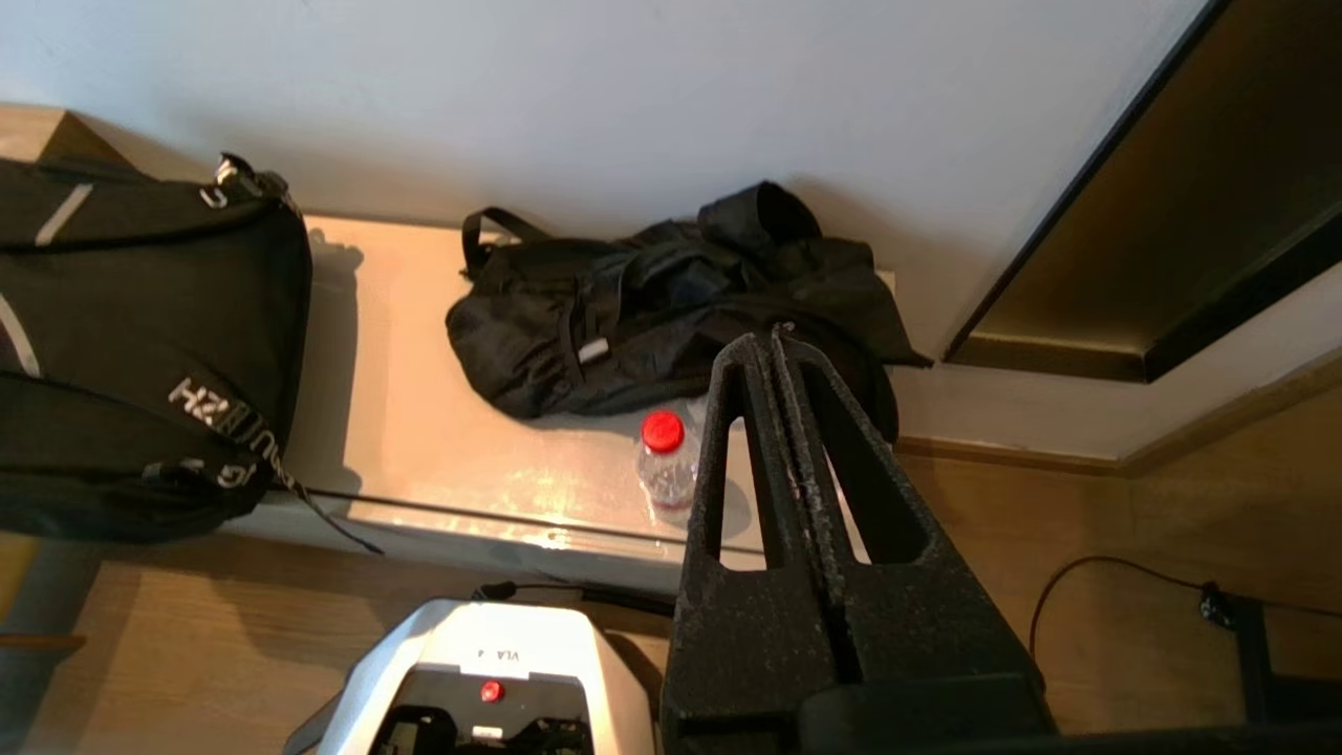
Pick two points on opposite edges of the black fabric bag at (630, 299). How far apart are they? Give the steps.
True span ≈ 45.0 cm
Edges: (471, 290), (898, 315)
Span in the image = √((898 - 471)² + (315 - 290)²) = 428 px
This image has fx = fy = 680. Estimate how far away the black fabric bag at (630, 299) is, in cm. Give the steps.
Depth = focal length · true span / span in the image = 680 · 45.0 / 428 = 71.5 cm
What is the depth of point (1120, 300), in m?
0.870
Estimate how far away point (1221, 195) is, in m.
0.664
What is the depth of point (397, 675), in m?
1.023
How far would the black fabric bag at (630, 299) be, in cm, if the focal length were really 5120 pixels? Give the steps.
Depth = focal length · true span / span in the image = 5120 · 45.0 / 428 = 538.3 cm
